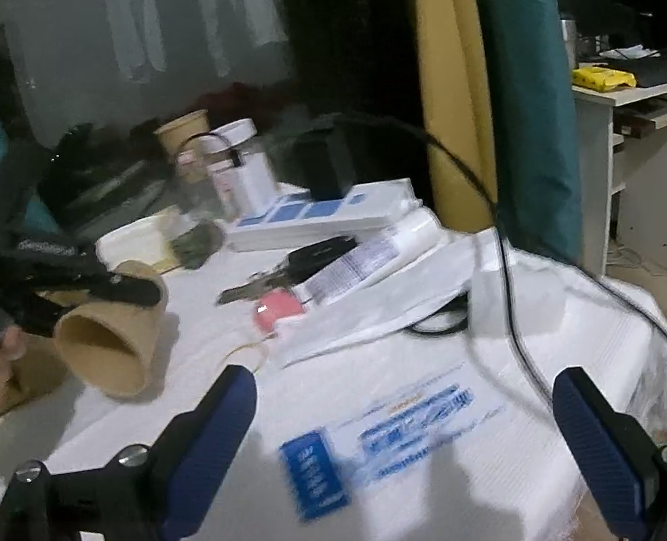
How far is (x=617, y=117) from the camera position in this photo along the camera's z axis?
2.342 ft

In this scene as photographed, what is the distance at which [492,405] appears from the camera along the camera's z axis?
0.204m

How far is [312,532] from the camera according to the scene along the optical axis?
17.8 cm

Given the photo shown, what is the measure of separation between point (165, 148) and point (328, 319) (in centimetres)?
37.1

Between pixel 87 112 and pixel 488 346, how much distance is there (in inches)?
34.97

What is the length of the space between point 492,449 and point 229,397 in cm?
14.5

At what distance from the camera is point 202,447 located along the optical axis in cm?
8.4

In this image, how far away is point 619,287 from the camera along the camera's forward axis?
23.6 cm

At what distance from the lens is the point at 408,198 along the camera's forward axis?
0.389 m

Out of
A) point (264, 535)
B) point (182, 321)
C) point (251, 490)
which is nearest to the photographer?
point (264, 535)

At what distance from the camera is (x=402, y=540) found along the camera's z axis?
0.162 metres

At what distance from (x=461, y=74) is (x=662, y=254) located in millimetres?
1072

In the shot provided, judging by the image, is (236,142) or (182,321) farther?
(236,142)

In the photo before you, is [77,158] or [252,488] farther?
[77,158]

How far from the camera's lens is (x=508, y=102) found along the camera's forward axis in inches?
27.96

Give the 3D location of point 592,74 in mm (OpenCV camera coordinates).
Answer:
(527, -415, 677)

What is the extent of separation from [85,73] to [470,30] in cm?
80.2

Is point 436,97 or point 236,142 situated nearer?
point 236,142

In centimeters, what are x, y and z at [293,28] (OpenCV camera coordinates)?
(-12.8, -63.2, 96.8)

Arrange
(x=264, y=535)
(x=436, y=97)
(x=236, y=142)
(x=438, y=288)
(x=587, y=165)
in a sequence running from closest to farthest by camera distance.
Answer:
1. (x=264, y=535)
2. (x=438, y=288)
3. (x=236, y=142)
4. (x=436, y=97)
5. (x=587, y=165)

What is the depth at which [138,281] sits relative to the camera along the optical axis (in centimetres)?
25.6

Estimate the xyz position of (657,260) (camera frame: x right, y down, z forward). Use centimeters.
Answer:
(115.2, -2.5, 116.7)

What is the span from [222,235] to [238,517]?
0.340 metres
